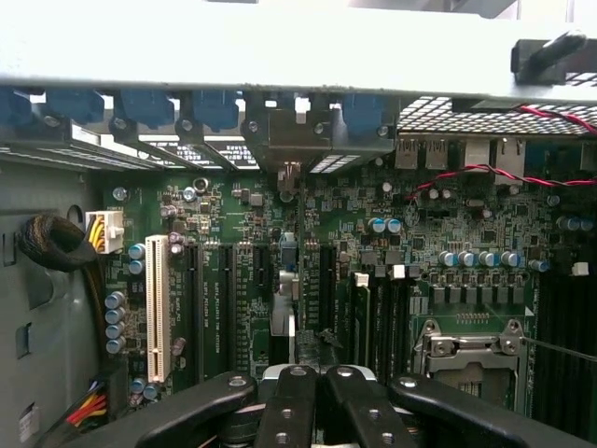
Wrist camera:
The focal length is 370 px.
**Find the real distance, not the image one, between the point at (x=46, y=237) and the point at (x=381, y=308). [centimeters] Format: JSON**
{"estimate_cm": 18.3}

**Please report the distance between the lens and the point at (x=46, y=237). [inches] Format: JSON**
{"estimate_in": 6.3}

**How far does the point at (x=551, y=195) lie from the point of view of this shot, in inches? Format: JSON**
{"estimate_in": 9.2}

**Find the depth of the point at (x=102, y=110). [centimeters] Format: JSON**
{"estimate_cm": 10.7}

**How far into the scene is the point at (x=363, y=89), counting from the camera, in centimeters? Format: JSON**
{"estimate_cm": 7.5}

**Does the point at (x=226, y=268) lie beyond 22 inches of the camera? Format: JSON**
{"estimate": false}

